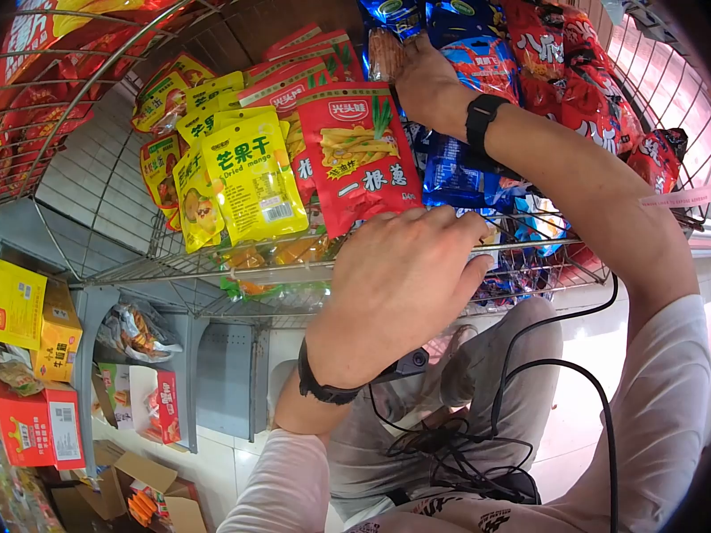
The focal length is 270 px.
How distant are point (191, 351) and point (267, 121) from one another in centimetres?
60.5

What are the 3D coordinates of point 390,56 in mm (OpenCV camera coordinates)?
(65, -343, 349)

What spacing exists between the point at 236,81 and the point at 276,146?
0.679 feet

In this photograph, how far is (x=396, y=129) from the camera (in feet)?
1.148

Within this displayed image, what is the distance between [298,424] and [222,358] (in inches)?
30.71

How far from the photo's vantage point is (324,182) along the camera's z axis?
1.057 feet

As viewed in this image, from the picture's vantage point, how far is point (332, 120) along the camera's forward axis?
13.15 inches

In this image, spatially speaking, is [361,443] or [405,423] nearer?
[361,443]

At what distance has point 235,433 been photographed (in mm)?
871

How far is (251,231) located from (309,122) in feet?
0.570

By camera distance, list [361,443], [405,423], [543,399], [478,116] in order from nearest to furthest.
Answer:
[478,116] < [543,399] < [361,443] < [405,423]

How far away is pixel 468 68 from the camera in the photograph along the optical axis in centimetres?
23.8

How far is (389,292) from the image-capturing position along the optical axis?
163 millimetres

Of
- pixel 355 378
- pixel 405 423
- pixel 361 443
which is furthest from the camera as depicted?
pixel 405 423

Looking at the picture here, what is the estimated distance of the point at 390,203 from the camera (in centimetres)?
31.7

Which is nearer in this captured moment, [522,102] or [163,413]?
[522,102]

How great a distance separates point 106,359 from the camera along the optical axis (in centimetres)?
61.6

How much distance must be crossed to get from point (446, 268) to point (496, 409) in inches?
7.83

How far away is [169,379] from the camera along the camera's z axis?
0.548 meters

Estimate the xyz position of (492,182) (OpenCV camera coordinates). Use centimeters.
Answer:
(16.4, -9.9, 28.4)

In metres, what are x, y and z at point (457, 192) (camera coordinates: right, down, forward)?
(0.129, -0.093, 0.319)

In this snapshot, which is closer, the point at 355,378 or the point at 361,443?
the point at 355,378

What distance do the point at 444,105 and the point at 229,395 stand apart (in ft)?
3.546
